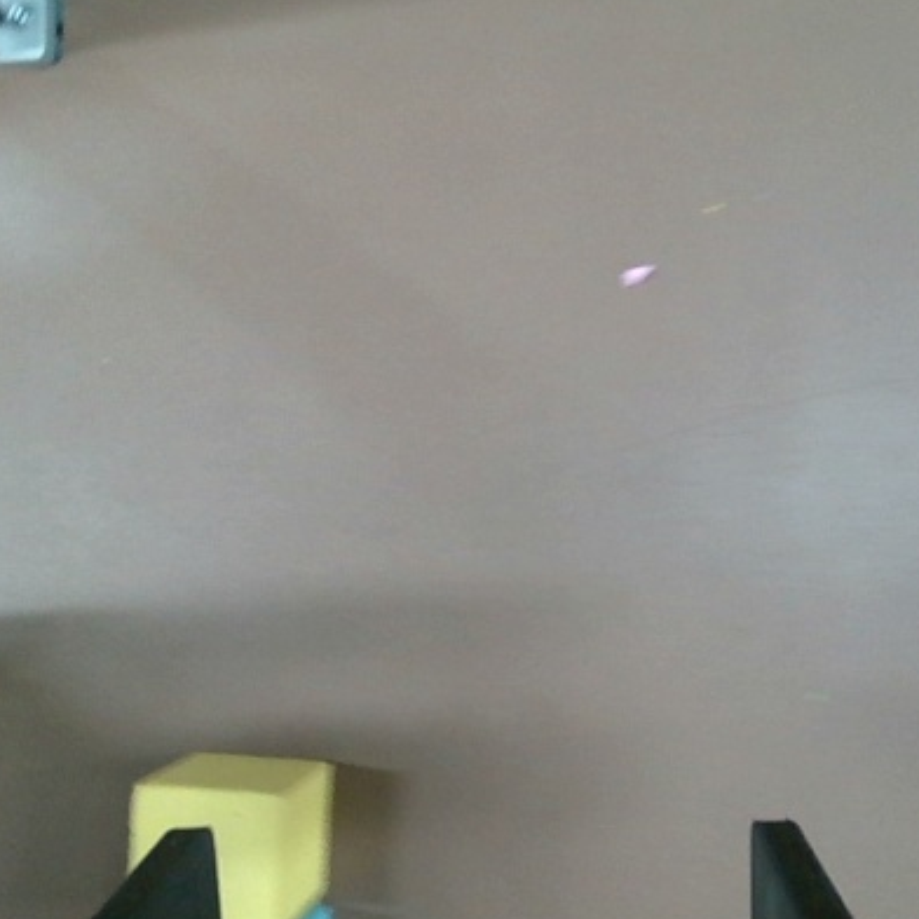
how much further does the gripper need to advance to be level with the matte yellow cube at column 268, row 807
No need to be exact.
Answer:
Along the tool axis, the matte yellow cube at column 268, row 807 sits beyond the tool tip by 7 in.
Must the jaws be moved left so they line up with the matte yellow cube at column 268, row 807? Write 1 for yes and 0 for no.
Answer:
1
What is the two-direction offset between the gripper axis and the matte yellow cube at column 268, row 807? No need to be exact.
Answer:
The sideways and vertical offset from the gripper's axis to the matte yellow cube at column 268, row 807 is 4 in to the left and 3 in down.
